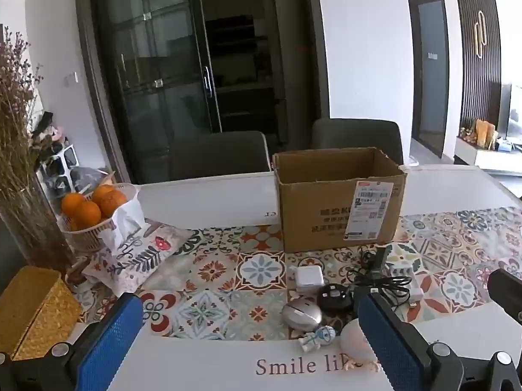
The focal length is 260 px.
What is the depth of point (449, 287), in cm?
36.6
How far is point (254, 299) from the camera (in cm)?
42.8
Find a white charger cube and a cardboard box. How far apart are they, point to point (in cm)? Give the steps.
White charger cube: at (308, 276), depth ≈ 41.6 cm
Cardboard box: at (316, 216), depth ≈ 45.5 cm
Gap across the image ≈ 10.0 cm
Depth gap = 45.5 − 41.6 = 3.9 cm
Distance = √(gap across the image² + depth gap²) = √(10.0² + 3.9²) = 10.7 cm
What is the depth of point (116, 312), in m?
0.090
